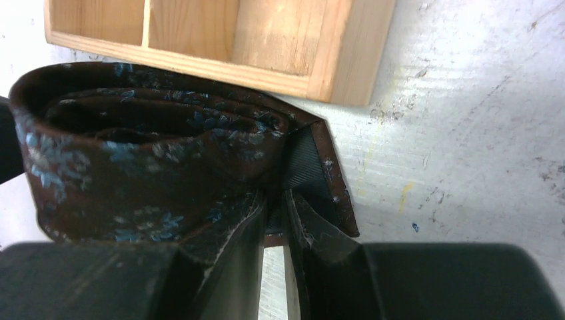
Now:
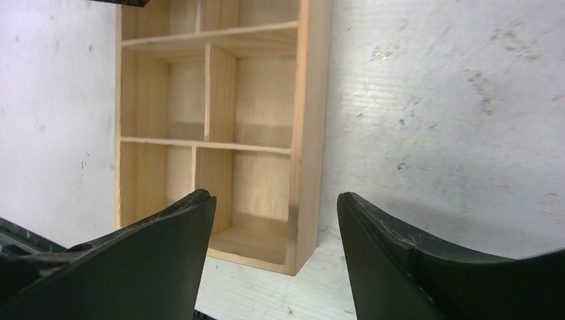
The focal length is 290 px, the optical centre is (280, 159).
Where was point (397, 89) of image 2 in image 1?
[409, 174]
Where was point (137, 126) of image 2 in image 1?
hidden
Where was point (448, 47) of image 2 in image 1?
[505, 113]
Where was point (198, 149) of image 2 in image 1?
hidden
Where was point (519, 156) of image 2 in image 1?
out of view
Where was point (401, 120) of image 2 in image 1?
[414, 224]
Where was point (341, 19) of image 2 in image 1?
hidden
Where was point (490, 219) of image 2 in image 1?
out of view
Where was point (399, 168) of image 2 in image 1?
hidden
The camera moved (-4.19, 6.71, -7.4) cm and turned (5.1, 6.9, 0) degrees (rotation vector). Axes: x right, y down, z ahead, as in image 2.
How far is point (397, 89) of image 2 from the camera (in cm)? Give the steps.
Same point in image 1: (409, 174)
Lens distortion: small
With the camera's turn undone = (409, 174) rotated by (-5.1, -6.9, 0) degrees = (370, 199)
Shift in y = 199 - 89 = 110 px
Pixels from centre = 199 - 159 = 40 px
Depth = (focal length × move down - pixels from centre × move ahead) / shift = (290 × 6.71 - 40 × (-7.4)) / 110 = (1945.9 - (-296)) / 110 = 2241.9 / 110 = 20.4 cm
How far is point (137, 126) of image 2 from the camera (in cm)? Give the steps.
Same point in image 1: hidden, so can't triangulate
Estimated depth ≈ 24.6 cm
